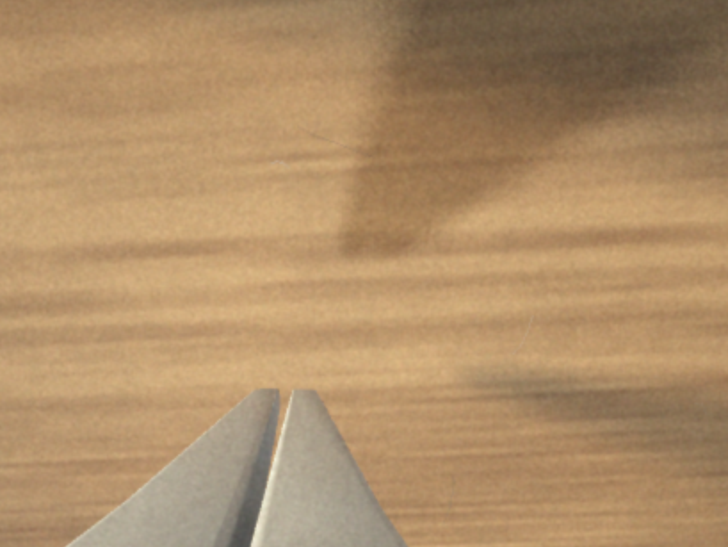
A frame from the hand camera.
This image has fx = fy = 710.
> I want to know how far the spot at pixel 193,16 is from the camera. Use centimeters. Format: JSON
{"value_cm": 11.7}
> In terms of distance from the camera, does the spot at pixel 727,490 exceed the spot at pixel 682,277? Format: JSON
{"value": true}
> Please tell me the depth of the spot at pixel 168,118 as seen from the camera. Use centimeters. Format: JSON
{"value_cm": 12.5}
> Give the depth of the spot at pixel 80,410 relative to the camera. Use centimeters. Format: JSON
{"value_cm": 16.1}
